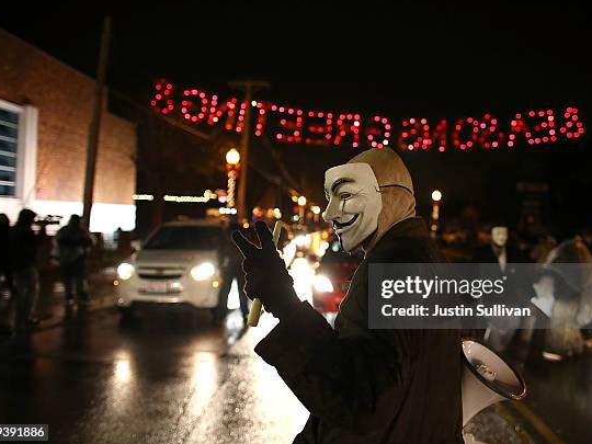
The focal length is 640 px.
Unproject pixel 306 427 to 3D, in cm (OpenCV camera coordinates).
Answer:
(3, 58, 180)

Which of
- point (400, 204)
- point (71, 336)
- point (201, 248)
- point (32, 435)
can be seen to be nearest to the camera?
point (400, 204)

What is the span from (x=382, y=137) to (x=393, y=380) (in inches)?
581

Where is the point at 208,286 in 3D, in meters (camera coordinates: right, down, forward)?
(-1.60, 1.19, 11.72)

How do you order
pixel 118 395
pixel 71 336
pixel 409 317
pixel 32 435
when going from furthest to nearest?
pixel 71 336 > pixel 118 395 > pixel 32 435 > pixel 409 317

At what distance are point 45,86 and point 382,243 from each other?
24.7 meters

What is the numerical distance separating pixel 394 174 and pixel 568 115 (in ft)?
47.3

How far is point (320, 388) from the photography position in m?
1.43

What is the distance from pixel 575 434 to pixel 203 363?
4.46 meters

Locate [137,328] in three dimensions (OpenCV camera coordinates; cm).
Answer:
(-273, 183, 1101)

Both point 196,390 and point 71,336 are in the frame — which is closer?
point 196,390

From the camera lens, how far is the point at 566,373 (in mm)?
8025

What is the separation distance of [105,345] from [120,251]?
14.3 meters

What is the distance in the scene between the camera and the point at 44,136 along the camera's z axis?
24305 millimetres

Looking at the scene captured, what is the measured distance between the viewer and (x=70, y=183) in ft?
88.0

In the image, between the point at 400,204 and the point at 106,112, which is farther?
the point at 106,112

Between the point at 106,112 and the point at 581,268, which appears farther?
the point at 106,112

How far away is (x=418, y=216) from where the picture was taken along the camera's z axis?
1896 millimetres

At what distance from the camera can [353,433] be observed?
1467mm

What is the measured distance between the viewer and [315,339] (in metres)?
1.48

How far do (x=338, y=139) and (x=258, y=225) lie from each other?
15286mm

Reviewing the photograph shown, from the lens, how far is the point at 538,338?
35.4 feet

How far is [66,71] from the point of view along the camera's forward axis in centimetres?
2572
